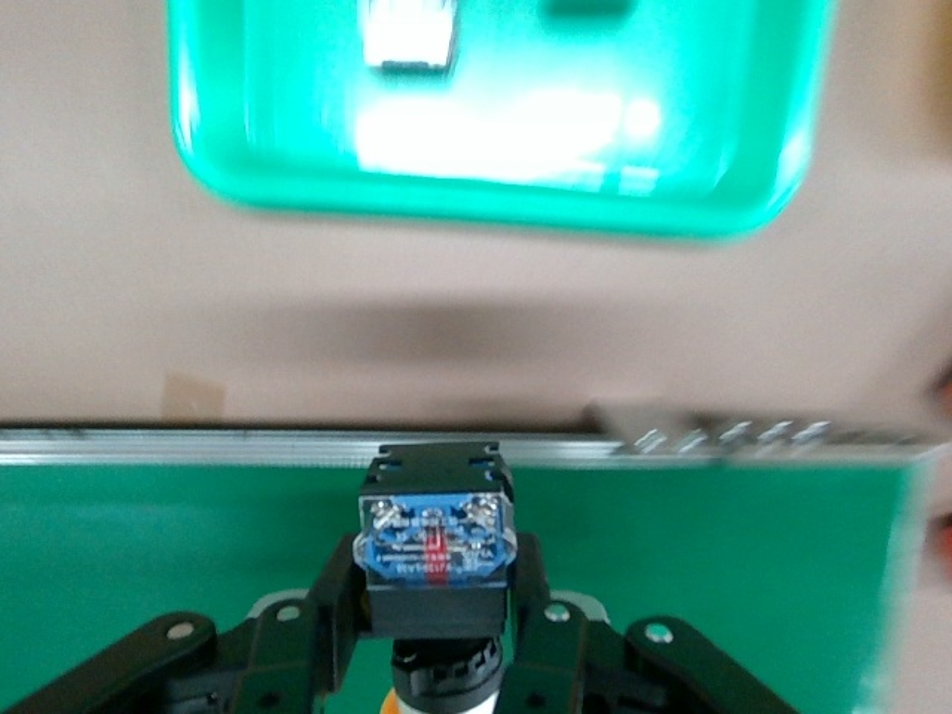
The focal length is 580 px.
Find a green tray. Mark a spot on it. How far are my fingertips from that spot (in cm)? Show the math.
Where the fingertips would meet: at (441, 569), depth ≈ 16.4 cm
Green tray: at (597, 115), depth ≈ 24.6 cm
Forward = object depth - fingertip depth = 24.6 - 16.4 = 8.2 cm
Right of the fingertips ≈ 6.1 cm
Down from the fingertips ≈ -16.4 cm
Distance = √(forward² + right² + down²) = √(8.2² + 6.1² + (-16.4)²) = 19.3 cm
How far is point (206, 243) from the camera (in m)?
0.26
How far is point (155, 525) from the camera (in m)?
0.21
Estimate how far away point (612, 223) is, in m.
0.23
